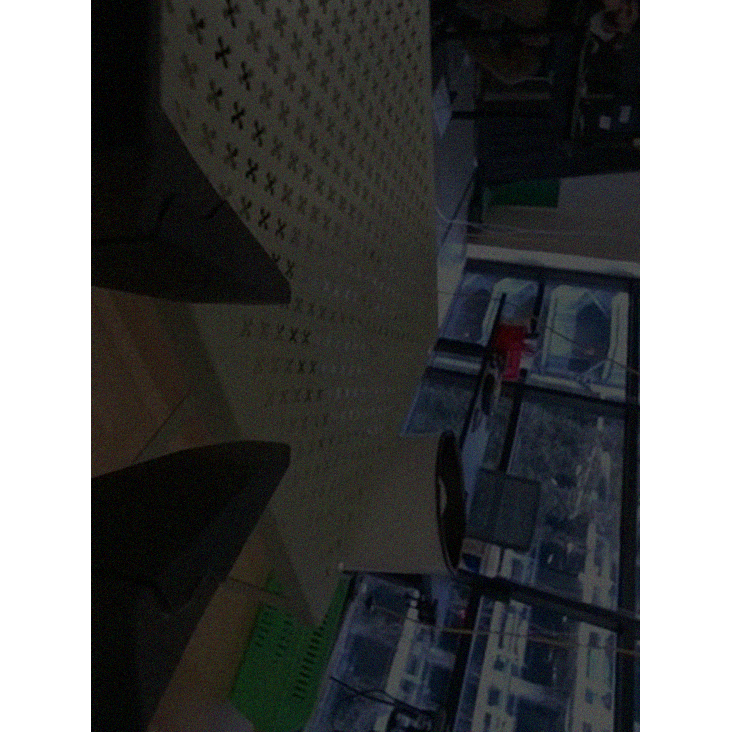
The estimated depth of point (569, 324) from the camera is 450 cm.
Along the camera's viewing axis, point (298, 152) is 18 cm out.
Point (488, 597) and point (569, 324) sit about 230 cm from each other.
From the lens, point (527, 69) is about 298 cm away.
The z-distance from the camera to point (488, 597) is 331 cm.
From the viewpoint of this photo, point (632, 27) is 265 cm away.
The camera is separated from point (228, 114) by 14 cm.
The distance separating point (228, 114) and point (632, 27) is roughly 334 cm.
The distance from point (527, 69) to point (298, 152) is 339 cm.
